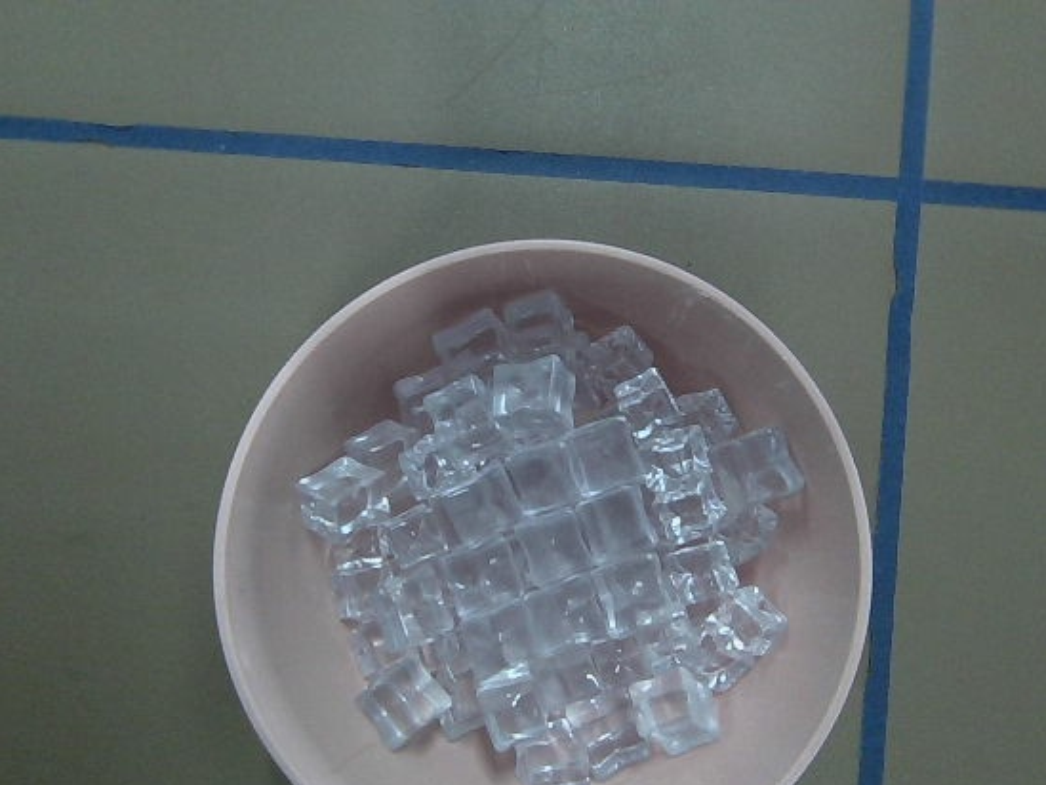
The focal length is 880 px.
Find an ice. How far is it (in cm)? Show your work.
Location: (402, 700)
Opposite edges: (373, 723), (431, 677)
Apparent span = √((431 - 373)² + (723 - 677)²) = 74 px
Real span ≈ 2.6 cm
Depth = focal length · real span / apparent span = 880 · 2.6 / 74 = 30.9 cm
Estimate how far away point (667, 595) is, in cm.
31.3
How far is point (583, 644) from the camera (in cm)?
31.2
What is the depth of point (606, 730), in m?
0.317
